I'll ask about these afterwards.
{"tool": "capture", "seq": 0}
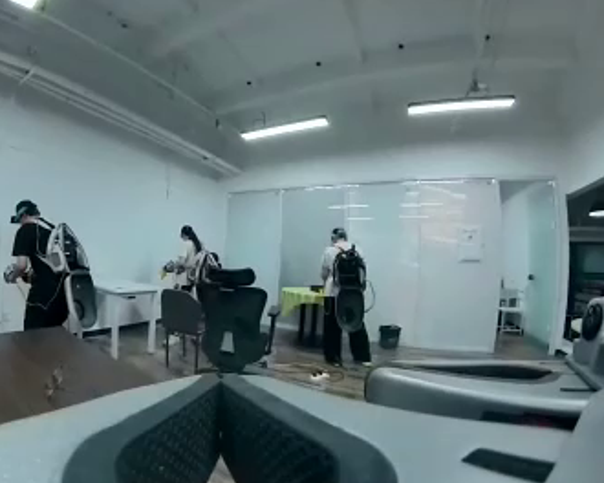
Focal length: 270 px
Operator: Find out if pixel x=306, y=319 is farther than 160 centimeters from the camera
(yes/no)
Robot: yes
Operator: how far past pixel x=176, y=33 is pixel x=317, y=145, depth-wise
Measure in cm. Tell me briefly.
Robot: About 207 centimeters.
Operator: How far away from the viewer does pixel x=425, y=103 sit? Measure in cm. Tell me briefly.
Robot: About 288 centimeters from the camera.
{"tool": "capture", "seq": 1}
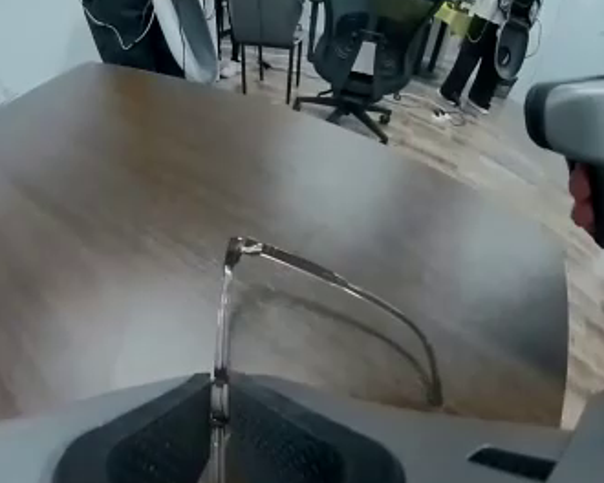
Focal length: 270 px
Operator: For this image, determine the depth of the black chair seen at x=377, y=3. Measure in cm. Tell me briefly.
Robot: Maybe 95 centimeters.
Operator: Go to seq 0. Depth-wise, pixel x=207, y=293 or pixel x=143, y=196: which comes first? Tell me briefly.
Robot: Closer: pixel x=207, y=293
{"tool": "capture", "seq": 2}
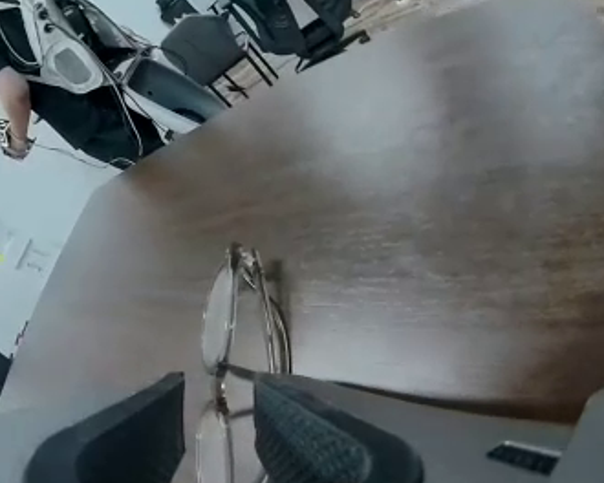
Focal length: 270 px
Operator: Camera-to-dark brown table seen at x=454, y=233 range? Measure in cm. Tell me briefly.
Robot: 13 centimeters from the camera.
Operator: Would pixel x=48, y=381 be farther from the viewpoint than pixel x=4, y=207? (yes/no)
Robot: no
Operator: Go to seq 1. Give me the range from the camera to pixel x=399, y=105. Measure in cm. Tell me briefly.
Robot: I'd estimate 208 centimeters.
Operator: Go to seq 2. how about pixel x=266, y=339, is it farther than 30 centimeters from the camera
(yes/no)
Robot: no
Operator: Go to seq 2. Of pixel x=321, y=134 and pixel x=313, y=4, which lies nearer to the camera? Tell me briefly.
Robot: That would be pixel x=321, y=134.
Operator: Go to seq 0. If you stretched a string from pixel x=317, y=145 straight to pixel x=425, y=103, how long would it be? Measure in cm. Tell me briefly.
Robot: Best guess: 198 centimeters.
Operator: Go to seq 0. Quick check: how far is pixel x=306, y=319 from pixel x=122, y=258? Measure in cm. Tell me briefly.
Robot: About 267 centimeters, straight-line.
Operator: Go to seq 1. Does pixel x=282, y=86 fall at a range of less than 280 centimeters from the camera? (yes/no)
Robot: yes
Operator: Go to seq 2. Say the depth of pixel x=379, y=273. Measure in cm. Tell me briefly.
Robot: Its depth is about 14 centimeters.
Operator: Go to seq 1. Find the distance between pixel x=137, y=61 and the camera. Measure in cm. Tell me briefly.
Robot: Somewhere near 81 centimeters.
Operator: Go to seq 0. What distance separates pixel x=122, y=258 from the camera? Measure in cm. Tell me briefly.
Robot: Maybe 295 centimeters.
